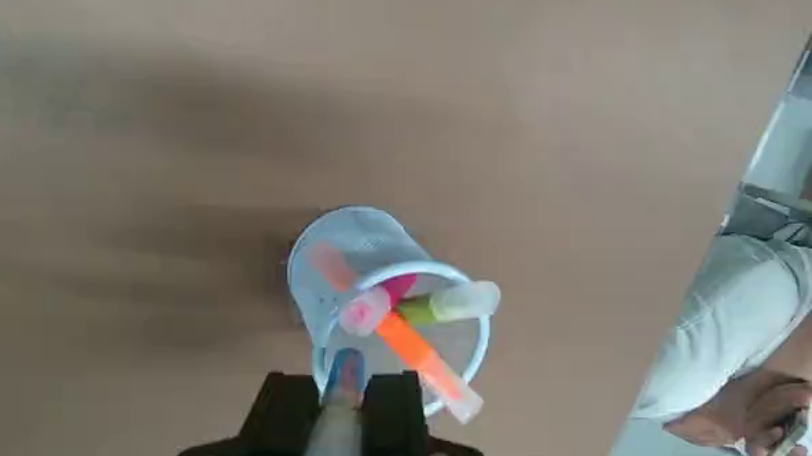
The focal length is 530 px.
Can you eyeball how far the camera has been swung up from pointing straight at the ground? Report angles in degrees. around 30°
